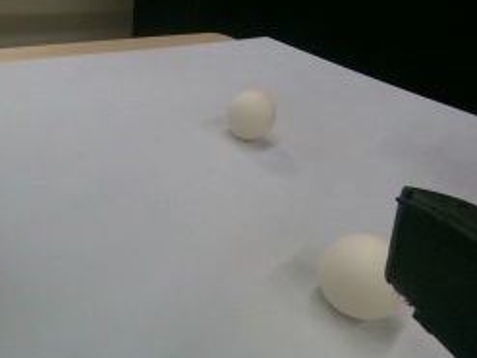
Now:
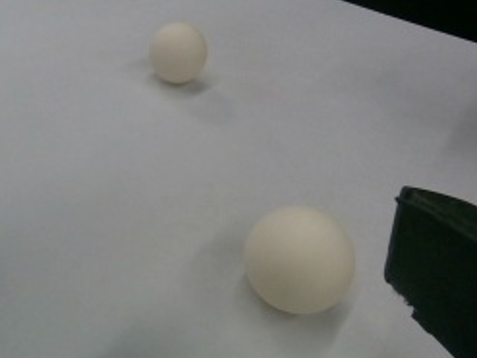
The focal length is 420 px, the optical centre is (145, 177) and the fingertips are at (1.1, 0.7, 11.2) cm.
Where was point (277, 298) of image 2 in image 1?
[346, 306]
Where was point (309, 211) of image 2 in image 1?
[374, 237]
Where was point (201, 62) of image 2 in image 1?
[270, 125]
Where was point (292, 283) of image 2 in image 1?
[361, 290]
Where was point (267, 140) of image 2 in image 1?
[330, 190]
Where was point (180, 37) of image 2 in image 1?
[256, 102]
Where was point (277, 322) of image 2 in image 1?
[345, 326]
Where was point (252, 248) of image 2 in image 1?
[324, 265]
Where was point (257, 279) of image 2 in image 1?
[329, 289]
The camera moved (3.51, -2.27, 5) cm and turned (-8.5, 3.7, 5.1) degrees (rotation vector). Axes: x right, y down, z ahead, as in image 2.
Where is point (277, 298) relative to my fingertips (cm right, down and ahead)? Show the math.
Match in image 1: (346, 306)
Lens distortion: small
Without the rotation = (346, 306) rotated by (8.5, -3.7, -5.1) degrees = (316, 222)
Disparity in y = 222 - 298 = -76 px
Pixels from centre = 222 - 177 = 45 px
Depth = (focal length · move down - pixels from centre · move ahead) / disparity = (420 · (-2.27) - 45 · 5) / (-76) = (-953.4 - 225) / (-76) = -1178.4 / (-76) = 15.5 cm
Right of the camera = (x - centre x) · depth / focal length = (277 - 145) · 15.5 / 420 = 4.9 cm
Down from the camera = (y - centre y) · depth / focal length = (298 - 177) · 15.5 / 420 = 4.5 cm
Offset = (right, down, depth) - fingertips = (4.9, 4.5, 15.5) - (1.1, 0.7, 11.2) = (3.8, 3.8, 4.3) cm
Would the fingertips close on that exact spot? no
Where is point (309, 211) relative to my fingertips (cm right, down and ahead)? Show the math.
Match in image 1: (374, 237)
Lens distortion: small
Without the rotation = (374, 237) rotated by (8.5, -3.7, -5.1) degrees = (340, 155)
Disparity in y = 155 - 211 = -56 px
Pixels from centre = 155 - 177 = -22 px
Depth = (focal length · move down - pixels from centre · move ahead) / disparity = (420 · (-2.27) - (-22) · 5) / (-56) = (-953.4 - (-110)) / (-56) = -843.4 / (-56) = 15.1 cm
Right of the camera = (x - centre x) · depth / focal length = (309 - 145) · 15.1 / 420 = 5.9 cm
Down from the camera = (y - centre y) · depth / focal length = (211 - 177) · 15.1 / 420 = 1.2 cm
Offset = (right, down, depth) - fingertips = (5.9, 1.2, 15.1) - (1.1, 0.7, 11.2) = (4.8, 0.5, 3.9) cm
Would the fingertips close on that exact spot? no
